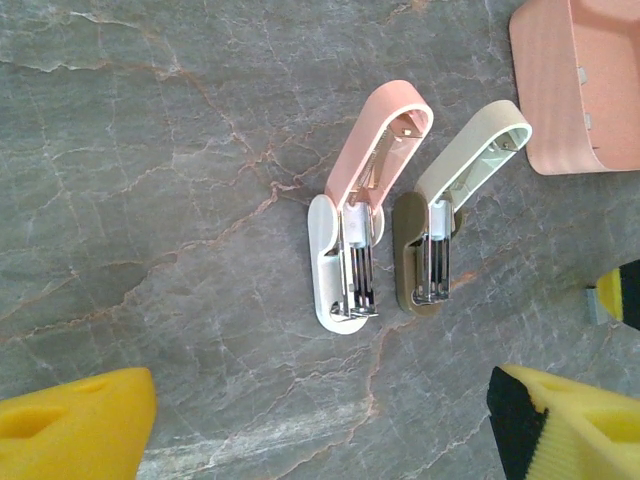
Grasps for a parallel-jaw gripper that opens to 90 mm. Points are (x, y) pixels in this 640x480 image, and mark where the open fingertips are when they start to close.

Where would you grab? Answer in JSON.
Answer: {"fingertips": [[389, 224], [474, 228]]}

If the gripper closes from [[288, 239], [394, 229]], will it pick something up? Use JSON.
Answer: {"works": true}

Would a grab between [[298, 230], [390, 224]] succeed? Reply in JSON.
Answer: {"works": true}

